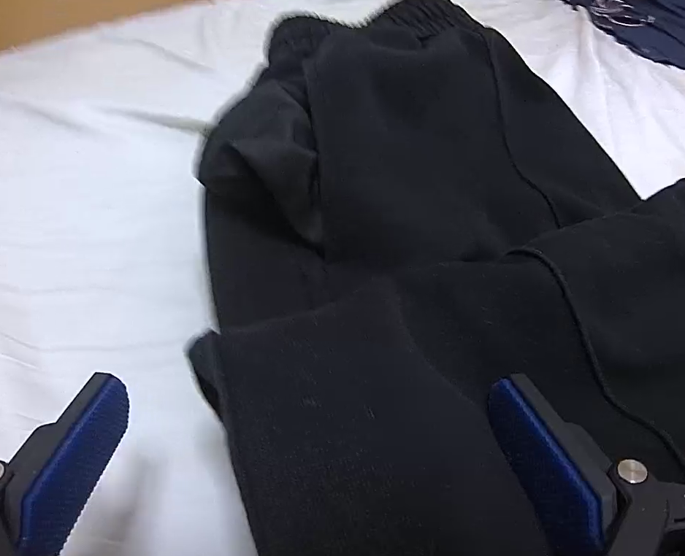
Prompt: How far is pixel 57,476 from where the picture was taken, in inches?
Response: 2.6 in.

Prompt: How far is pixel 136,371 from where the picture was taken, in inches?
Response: 6.0 in.

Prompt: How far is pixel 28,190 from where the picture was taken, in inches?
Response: 9.7 in.

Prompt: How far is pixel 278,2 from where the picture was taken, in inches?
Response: 25.3 in.

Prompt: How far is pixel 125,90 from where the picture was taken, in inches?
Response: 14.6 in.

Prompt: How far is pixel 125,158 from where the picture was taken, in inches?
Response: 10.6 in.

